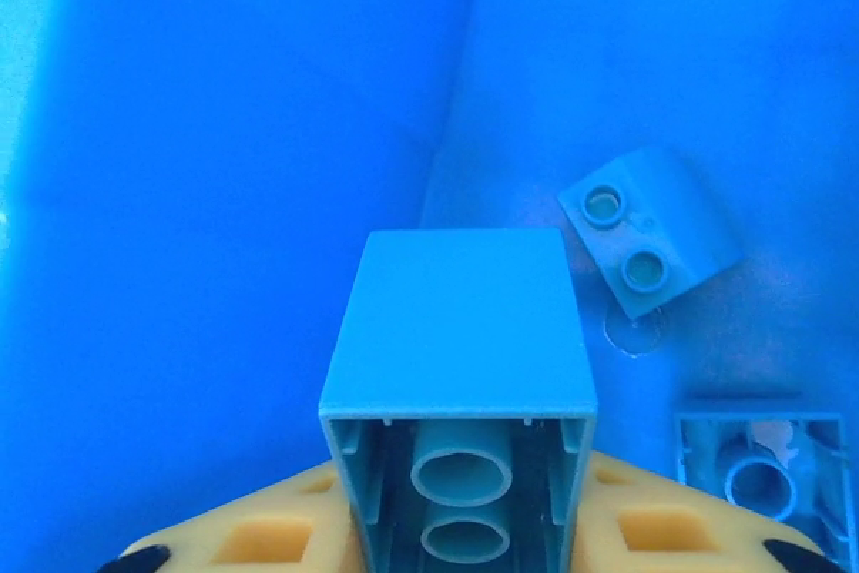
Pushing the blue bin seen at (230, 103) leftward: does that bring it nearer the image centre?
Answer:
no
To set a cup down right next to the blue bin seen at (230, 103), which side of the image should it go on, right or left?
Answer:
left
